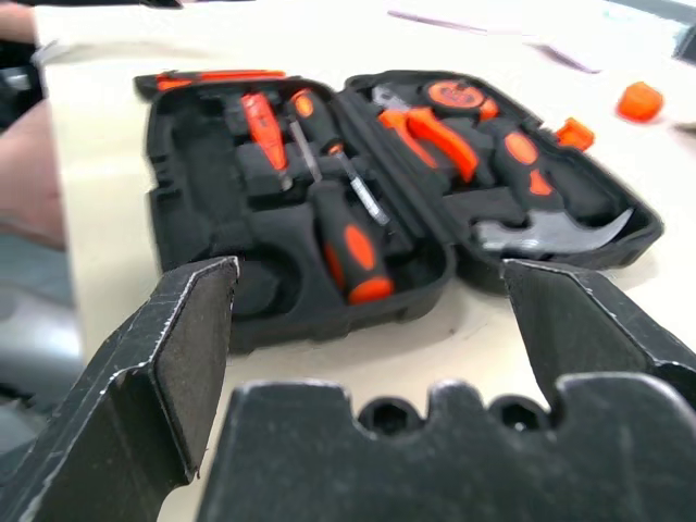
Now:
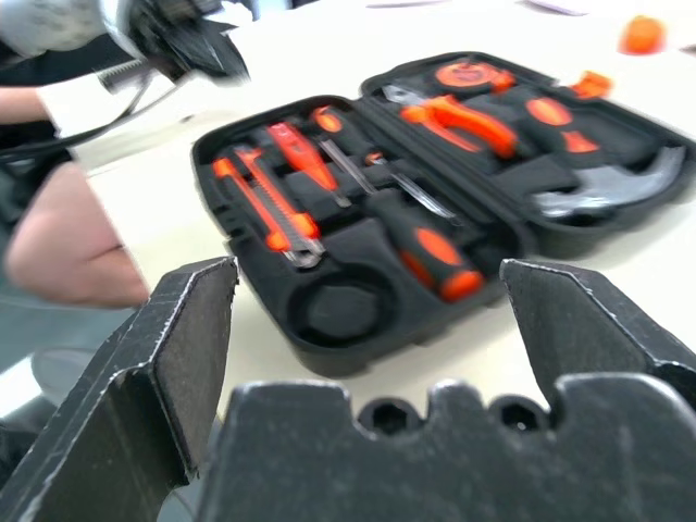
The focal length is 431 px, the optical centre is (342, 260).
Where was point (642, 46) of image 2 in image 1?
[637, 113]
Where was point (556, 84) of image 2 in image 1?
[540, 126]
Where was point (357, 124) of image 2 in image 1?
[332, 114]
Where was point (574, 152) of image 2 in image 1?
[532, 192]
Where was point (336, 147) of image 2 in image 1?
[300, 130]
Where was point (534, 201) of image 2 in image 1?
[475, 228]
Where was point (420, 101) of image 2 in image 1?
[401, 108]
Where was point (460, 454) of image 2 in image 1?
on the gripper
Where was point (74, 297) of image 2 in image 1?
[28, 228]
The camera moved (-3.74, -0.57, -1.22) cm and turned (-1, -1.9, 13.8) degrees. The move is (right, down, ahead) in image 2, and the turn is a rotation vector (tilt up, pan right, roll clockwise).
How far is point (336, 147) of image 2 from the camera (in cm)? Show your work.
In image 1: (300, 130)
Lens distortion: small
With the camera's turn undone = (300, 130) rotated by (1, 1.9, -13.8) degrees = (283, 134)
Disparity in x = 283 − 336 = -53 px
Pixels from centre = 283 − 342 = -59 px
Depth = (focal length × move right − pixels from centre × move ahead) / disparity = (431 × (-3.74) − (-59) × (-1.22)) / (-53) = (-1611.94 − 71.98) / (-53) = -1683.92 / (-53) = 31.8 cm
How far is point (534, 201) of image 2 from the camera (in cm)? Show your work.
In image 1: (475, 228)
Lens distortion: small
With the camera's turn undone = (475, 228) rotated by (1, 1.9, -13.8) degrees = (478, 187)
Disparity in x = 478 − 534 = -56 px
Pixels from centre = 478 − 342 = 136 px
Depth = (focal length × move right − pixels from centre × move ahead) / disparity = (431 × (-3.74) − 136 × (-1.22)) / (-56) = (-1611.94 − (-165.92)) / (-56) = -1446.02 / (-56) = 25.8 cm
